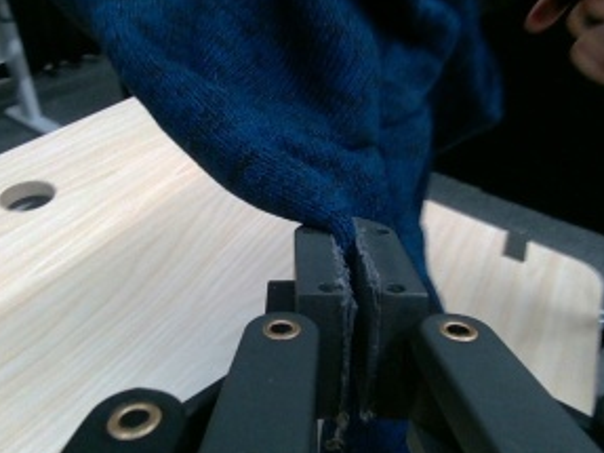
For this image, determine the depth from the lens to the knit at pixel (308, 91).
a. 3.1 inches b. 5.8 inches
b.
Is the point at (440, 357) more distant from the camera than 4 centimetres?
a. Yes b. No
a.
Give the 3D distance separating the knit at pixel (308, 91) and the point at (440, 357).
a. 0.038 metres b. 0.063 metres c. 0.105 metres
c.
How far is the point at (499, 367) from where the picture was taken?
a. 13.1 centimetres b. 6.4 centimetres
b.
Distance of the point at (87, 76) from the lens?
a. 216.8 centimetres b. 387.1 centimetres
a.
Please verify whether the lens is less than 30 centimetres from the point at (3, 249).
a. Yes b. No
b.
